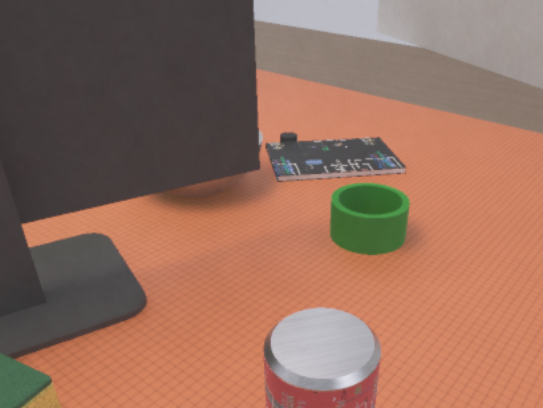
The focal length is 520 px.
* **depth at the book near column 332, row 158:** 81.1 cm
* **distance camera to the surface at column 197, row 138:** 54.5 cm
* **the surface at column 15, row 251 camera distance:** 47.3 cm
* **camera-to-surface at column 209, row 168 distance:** 56.5 cm
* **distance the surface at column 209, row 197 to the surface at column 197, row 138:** 18.4 cm
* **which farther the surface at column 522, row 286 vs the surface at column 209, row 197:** the surface at column 209, row 197
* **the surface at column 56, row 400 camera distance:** 39.0 cm
